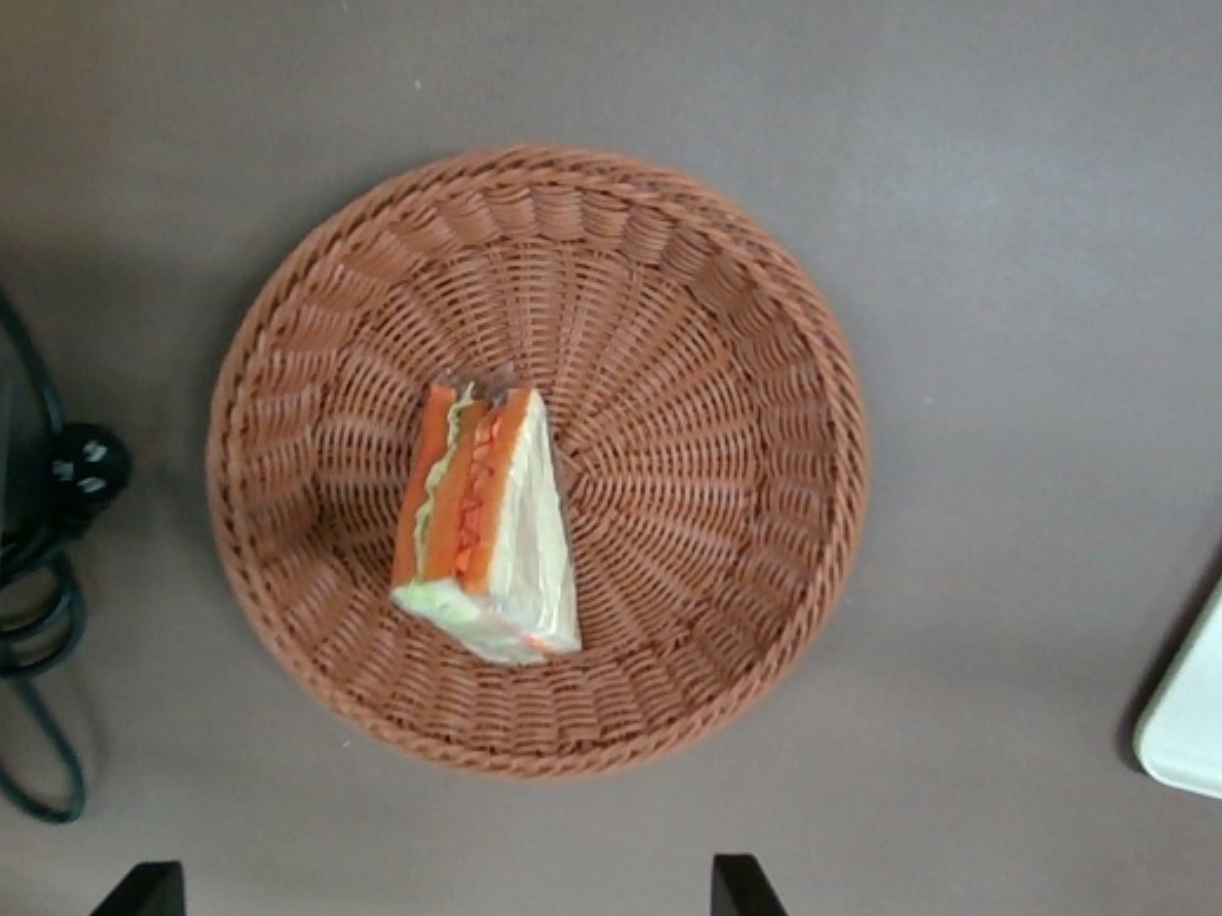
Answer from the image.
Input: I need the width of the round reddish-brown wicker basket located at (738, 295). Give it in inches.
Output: 11.4 in
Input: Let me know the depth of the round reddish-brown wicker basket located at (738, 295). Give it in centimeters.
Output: 40.1 cm
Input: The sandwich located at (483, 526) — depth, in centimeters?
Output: 34.8 cm
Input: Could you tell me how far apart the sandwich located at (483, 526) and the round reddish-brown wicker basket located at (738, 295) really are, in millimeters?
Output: 156 mm
